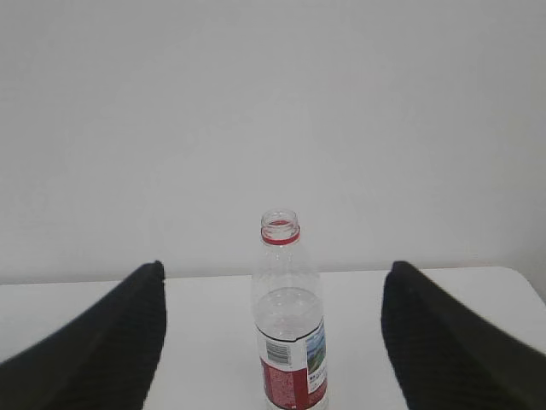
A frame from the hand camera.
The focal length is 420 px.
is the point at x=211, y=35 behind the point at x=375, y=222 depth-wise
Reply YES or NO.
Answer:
NO
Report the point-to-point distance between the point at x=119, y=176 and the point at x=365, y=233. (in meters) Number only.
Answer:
0.348
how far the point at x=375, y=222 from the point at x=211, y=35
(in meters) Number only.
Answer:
0.324
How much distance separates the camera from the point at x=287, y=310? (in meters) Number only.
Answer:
0.342
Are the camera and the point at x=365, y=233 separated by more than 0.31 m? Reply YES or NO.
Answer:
YES
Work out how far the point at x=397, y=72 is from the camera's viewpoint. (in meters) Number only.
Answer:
0.485
